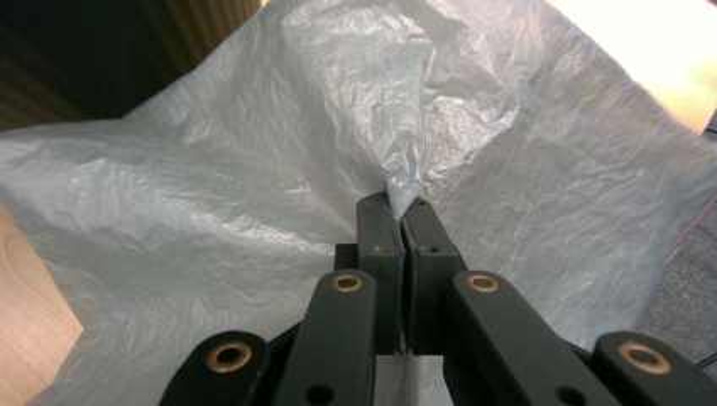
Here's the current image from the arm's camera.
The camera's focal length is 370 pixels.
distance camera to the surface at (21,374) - 20.9 centimeters
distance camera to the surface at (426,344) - 8.3 centimeters
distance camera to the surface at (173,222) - 16.0 centimeters
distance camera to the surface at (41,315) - 21.5 centimeters
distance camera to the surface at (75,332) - 21.2 centimeters
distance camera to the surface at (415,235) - 8.9 centimeters
